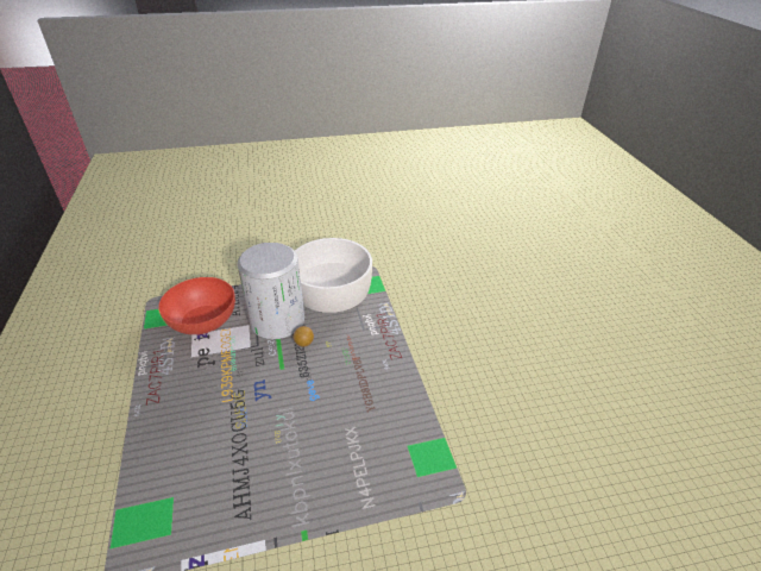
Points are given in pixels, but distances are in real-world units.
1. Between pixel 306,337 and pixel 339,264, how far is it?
18cm
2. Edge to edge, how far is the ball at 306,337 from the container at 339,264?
5cm
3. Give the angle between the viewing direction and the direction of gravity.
50°
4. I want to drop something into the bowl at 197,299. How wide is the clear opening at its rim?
9cm
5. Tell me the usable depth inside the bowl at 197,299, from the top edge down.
4cm
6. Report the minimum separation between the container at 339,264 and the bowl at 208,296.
8cm
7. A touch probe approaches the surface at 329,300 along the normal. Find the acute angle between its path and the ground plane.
5°
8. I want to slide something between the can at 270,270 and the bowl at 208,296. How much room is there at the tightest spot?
2cm
